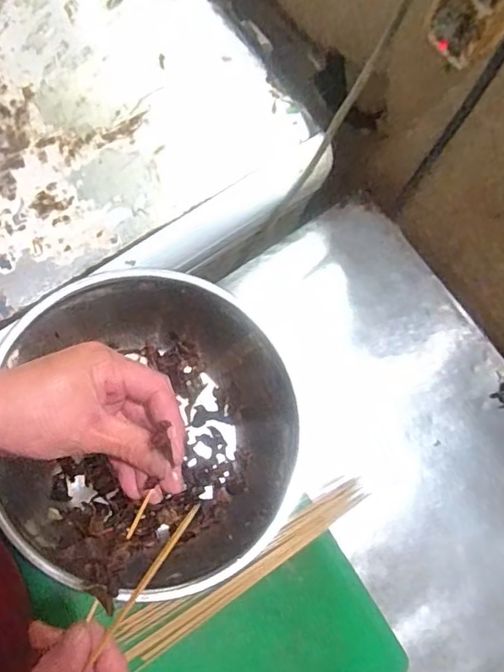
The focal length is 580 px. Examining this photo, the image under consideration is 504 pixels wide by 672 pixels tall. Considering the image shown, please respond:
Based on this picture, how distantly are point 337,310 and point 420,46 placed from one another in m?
0.277

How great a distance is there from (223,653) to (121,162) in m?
0.550

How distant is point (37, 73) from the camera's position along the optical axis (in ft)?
2.187

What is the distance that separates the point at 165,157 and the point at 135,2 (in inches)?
8.29

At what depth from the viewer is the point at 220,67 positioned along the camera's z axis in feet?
2.295

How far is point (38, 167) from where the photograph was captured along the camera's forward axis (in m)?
0.629

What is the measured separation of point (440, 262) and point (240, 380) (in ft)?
0.933

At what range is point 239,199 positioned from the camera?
0.656 m

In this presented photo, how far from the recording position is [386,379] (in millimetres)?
714

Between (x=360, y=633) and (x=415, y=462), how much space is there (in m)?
0.195

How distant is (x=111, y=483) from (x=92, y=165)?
35.5cm

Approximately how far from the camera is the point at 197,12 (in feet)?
2.356

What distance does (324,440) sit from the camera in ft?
2.227

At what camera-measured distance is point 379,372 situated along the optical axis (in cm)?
71.7

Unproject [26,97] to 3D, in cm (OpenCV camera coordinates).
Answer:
(-26.6, -27.1, 65.8)

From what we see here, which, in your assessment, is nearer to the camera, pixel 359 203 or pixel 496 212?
pixel 496 212

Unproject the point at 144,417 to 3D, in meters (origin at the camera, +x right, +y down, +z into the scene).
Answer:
(-0.076, 0.056, 0.377)

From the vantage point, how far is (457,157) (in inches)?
24.83

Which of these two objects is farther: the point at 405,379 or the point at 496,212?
the point at 405,379

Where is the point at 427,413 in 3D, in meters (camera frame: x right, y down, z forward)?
(0.189, 0.095, 0.701)
